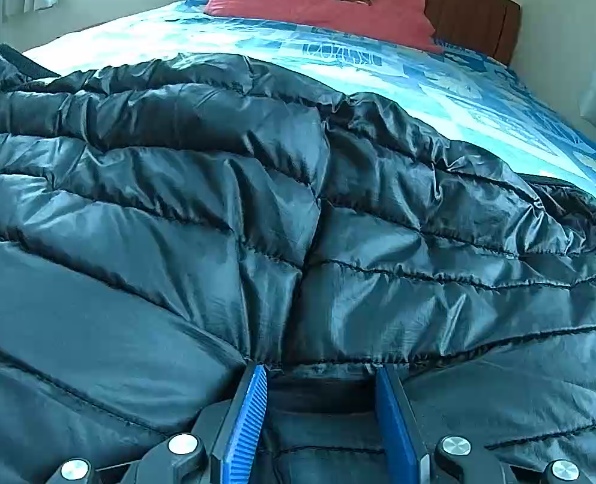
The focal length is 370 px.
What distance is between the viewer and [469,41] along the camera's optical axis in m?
1.367

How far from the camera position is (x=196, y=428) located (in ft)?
0.254

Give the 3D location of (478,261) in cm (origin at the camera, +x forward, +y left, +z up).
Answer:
(16.5, -8.7, -0.8)

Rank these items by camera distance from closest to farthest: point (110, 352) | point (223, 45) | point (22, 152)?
point (110, 352) < point (22, 152) < point (223, 45)

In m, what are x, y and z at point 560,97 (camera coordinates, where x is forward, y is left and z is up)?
(0.986, -0.893, 0.542)

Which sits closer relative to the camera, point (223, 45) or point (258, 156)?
point (258, 156)

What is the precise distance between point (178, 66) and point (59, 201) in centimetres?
8.8

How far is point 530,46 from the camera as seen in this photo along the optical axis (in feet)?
3.954

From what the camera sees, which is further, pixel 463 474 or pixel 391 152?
pixel 391 152

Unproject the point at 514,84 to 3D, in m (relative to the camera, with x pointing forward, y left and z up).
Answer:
(1.120, -0.780, 0.613)

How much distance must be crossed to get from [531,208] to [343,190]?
0.131 m

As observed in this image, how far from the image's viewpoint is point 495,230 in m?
0.178

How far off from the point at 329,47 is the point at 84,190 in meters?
0.743

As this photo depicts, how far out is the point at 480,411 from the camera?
112mm

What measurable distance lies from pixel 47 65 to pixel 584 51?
4.728ft

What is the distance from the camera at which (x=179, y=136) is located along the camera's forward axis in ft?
0.489

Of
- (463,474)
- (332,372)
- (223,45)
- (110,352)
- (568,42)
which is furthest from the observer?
(568,42)

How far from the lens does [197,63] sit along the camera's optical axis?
6.61 inches

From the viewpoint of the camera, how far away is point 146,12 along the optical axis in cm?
103.8

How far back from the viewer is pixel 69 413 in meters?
0.083

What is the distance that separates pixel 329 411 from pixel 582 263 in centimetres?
18.1

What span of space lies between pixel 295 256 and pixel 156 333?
0.060 metres

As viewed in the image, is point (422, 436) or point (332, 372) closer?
point (422, 436)
